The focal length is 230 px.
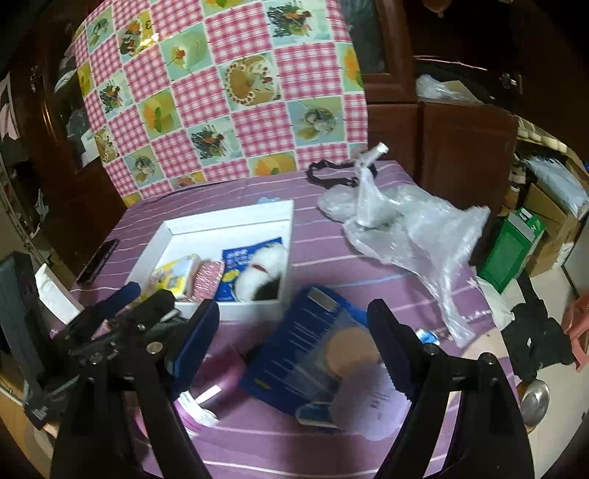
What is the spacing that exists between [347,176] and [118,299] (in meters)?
0.454

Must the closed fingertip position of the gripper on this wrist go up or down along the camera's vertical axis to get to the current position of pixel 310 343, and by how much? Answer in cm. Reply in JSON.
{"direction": "down", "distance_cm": 5.0}

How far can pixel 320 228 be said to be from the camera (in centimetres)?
35.9

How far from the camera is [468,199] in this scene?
54.0cm

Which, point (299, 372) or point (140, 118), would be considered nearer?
point (299, 372)

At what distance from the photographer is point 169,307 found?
15.2cm

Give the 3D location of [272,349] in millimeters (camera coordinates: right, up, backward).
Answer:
(-16, -89, -175)

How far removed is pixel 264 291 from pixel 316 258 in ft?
0.339

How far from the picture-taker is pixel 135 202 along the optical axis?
0.615 meters

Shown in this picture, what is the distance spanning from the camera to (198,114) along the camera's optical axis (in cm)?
43.5

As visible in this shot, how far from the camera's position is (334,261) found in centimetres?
30.3

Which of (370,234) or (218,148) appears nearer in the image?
(370,234)

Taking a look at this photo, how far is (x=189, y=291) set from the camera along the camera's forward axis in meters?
0.263

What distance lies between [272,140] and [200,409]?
1.712ft

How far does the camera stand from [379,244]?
24.8 cm

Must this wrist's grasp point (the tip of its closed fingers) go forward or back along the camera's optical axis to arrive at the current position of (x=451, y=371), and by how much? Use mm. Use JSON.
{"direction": "back", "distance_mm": 76}

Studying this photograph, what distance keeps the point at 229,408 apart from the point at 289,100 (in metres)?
0.526

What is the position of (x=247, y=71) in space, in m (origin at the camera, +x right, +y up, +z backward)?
(-0.093, 0.357, -0.365)

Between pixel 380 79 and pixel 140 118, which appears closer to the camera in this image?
pixel 380 79

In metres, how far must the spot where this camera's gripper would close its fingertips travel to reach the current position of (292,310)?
0.079

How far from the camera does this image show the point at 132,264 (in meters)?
0.395

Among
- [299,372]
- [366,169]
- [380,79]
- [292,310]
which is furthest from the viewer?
[380,79]

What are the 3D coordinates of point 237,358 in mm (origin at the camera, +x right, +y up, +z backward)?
(-47, -99, -174)

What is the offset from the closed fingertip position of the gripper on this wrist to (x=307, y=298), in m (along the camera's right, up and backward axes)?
(0.014, -0.017, -0.085)

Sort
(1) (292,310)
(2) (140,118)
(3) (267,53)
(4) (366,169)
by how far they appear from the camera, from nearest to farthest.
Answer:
(1) (292,310) → (4) (366,169) → (3) (267,53) → (2) (140,118)

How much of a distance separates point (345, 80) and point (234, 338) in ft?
1.646

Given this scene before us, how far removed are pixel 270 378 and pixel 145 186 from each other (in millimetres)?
668
